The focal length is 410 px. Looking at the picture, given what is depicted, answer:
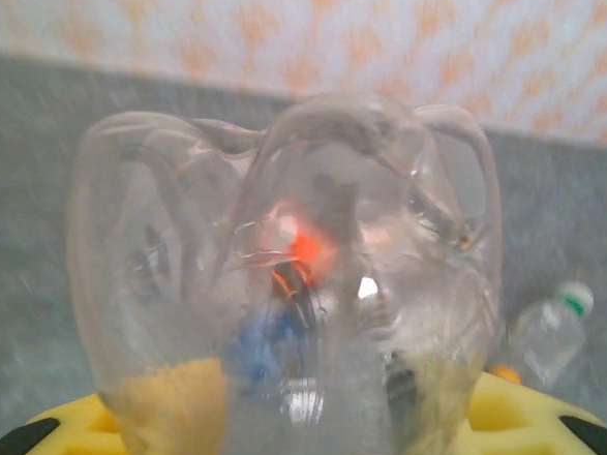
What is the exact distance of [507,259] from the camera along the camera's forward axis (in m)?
0.543

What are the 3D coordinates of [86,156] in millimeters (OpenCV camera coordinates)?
(-245, -80, 454)

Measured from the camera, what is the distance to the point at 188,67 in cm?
54.7

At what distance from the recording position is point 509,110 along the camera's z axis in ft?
2.122

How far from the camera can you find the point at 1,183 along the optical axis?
0.416 meters

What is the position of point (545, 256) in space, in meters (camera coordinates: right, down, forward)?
(0.337, 0.041, 0.564)

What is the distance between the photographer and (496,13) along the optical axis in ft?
1.654

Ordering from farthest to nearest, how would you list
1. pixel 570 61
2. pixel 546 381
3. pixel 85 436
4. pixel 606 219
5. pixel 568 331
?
pixel 606 219
pixel 570 61
pixel 568 331
pixel 546 381
pixel 85 436

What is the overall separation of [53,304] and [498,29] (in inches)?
23.88

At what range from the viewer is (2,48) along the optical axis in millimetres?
502

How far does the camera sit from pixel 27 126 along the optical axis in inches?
17.94

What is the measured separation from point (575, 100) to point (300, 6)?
18.35 inches

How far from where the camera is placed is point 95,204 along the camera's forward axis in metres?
0.419

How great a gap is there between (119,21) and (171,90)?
9.8 cm

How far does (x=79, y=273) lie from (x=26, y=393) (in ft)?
0.352

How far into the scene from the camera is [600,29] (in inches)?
20.88

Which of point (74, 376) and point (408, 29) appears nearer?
point (74, 376)

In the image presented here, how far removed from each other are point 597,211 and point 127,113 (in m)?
0.711

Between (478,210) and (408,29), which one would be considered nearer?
(408,29)

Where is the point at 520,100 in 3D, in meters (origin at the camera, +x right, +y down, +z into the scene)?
(0.340, -0.199, 0.631)

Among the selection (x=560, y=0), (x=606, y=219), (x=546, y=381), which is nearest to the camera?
(x=546, y=381)

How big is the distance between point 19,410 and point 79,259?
5.28 inches
